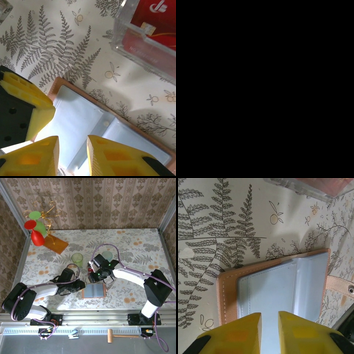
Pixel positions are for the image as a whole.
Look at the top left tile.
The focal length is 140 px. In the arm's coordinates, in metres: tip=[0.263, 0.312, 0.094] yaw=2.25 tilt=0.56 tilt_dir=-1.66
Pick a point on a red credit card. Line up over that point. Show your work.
Red credit card: pixel (166, 18)
Spot straight below the gripper: (98, 116)
Offset right in the picture ≈ 0.057 m
Offset up in the picture ≈ 0.083 m
Picture right, in the arm's axes = (cos(yaw), sin(yaw)) = (cos(2.25), sin(2.25)) = (-0.628, 0.778)
Picture up, in the arm's axes = (-sin(yaw), cos(yaw)) = (-0.778, -0.628)
Move = offset right · picture right + offset up · picture up = 0.057 · (-0.628, 0.778) + 0.083 · (-0.778, -0.628) = (-0.100, -0.008) m
Target = tip + move = (0.263, 0.312) + (-0.100, -0.008) = (0.163, 0.304) m
Distance to move = √((-0.100)² + (-0.008)²) = 0.100 m
Lined up before the move (within 0.02 m)? 0.100 ≥ 0.02, so no
